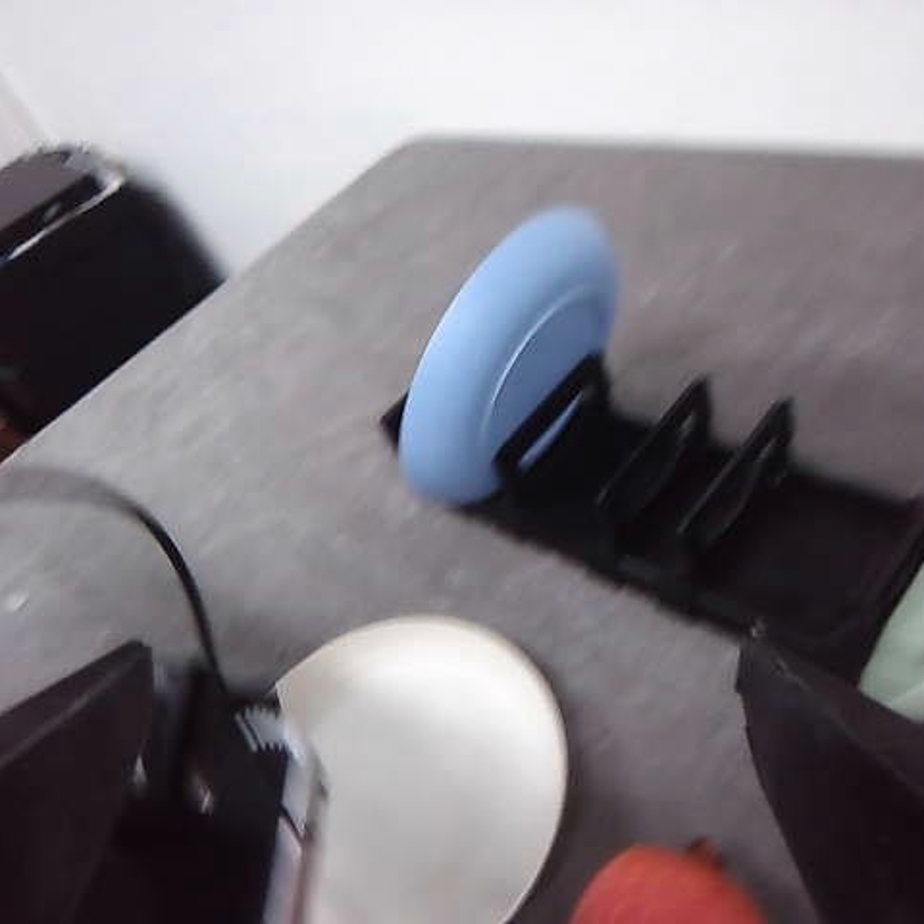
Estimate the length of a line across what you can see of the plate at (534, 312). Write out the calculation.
Actual span ≈ 18.3 cm
Edges: (409, 480), (602, 227)
Apparent span = √((602 − 409)² + (480 − 227)²) = 318 px
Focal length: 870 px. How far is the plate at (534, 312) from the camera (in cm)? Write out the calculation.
Distance = focal length × actual span ÷ apparent span = 870 × 18.3 ÷ 318 = 50.1 cm
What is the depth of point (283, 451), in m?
0.732
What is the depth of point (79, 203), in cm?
167.8
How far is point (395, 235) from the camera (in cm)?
93.9
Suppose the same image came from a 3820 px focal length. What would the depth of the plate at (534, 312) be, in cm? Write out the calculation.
Distance = focal length × actual span ÷ apparent span = 3820 × 18.3 ÷ 318 = 219.8 cm
